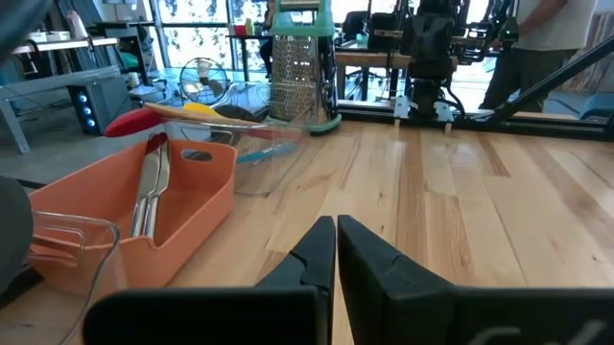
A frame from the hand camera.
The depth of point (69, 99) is 3.23 m.
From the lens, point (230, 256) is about 0.33 m away.
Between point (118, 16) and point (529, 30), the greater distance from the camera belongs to point (118, 16).
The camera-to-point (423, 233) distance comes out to 0.36 m.
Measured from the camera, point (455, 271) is 0.30 m away.
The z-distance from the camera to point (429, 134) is 0.64 m.
